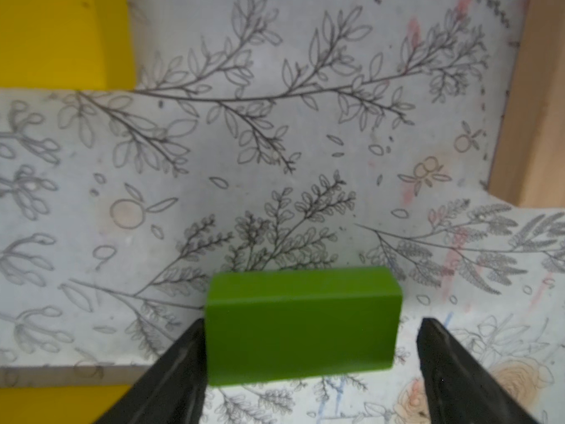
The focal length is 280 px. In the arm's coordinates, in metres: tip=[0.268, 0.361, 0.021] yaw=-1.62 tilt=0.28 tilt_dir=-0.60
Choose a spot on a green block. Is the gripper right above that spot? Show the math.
Green block: at (290, 322)
Spot straight below the gripper: (317, 334)
Gap right in the image ≈ -0.010 m
Gap up in the image ≈ 0.012 m
Image right, in the arm's axes = (cos(yaw), sin(yaw)) = (cos(-1.62), sin(-1.62)) = (-0.049, -0.999)
Image up, in the arm's axes = (-sin(yaw), cos(yaw)) = (0.999, -0.049)
Move = gap right × image right + gap up × image up = -0.010 × (-0.049, -0.999) + 0.012 × (0.999, -0.049) = (0.012, 0.009) m
Target = tip + move = (0.268, 0.361) + (0.012, 0.009) = (0.280, 0.370) m
Distance to move = √(0.012² + 0.009²) = 0.015 m
Lined up (within 0.02 m)? 0.015 < 0.02, so yes
